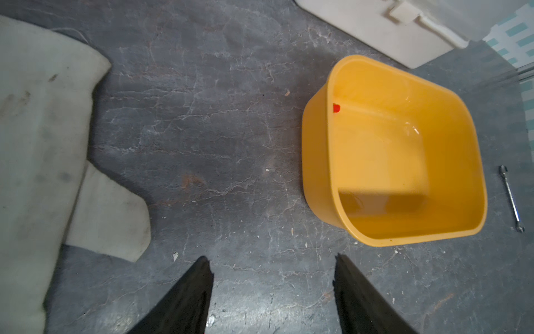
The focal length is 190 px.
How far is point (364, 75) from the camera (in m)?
0.20
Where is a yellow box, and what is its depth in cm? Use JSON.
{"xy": [393, 181], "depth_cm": 26.3}
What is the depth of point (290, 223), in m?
0.20
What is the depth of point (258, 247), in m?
0.18
